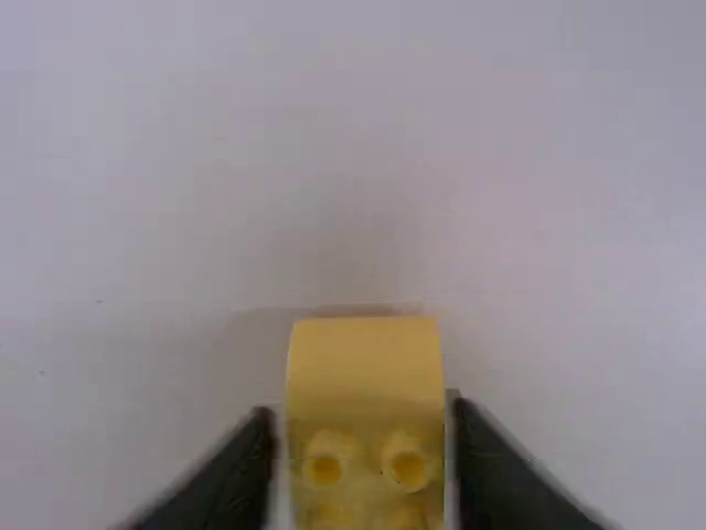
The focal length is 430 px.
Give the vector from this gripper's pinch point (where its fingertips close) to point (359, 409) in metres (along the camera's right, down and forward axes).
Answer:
(-0.001, -0.006, -0.007)

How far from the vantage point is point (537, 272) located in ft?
0.36

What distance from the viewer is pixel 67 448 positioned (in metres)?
0.11

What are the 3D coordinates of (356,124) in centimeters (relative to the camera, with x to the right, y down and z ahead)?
(-0.1, -3.5, 10.5)

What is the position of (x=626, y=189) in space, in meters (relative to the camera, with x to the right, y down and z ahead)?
(0.066, -0.020, 0.108)

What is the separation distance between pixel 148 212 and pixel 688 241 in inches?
5.38

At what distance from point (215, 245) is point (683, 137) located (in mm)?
120

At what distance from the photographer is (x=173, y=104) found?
104 mm

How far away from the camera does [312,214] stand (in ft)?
0.35

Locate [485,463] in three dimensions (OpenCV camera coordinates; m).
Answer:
(0.021, 0.033, 0.073)

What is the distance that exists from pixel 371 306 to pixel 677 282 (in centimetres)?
7.9

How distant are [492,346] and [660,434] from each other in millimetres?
51

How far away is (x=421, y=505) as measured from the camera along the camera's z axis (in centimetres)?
8.6

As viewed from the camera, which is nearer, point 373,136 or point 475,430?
point 475,430

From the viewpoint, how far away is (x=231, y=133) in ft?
0.34

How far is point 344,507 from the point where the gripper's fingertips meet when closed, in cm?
1.6

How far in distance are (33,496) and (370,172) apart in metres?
0.12

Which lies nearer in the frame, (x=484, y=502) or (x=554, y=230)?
(x=484, y=502)

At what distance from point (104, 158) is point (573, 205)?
0.384 feet

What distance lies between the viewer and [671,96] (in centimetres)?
10.6

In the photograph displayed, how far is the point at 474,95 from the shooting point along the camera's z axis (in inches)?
4.15

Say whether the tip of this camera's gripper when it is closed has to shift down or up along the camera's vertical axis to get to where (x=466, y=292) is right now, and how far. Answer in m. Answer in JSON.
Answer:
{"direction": "up", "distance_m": 0.029}

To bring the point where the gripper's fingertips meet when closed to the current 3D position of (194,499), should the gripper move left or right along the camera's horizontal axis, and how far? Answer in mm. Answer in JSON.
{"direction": "left", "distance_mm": 23}

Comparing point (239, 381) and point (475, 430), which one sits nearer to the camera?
point (475, 430)

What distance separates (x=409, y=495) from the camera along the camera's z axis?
8.7cm
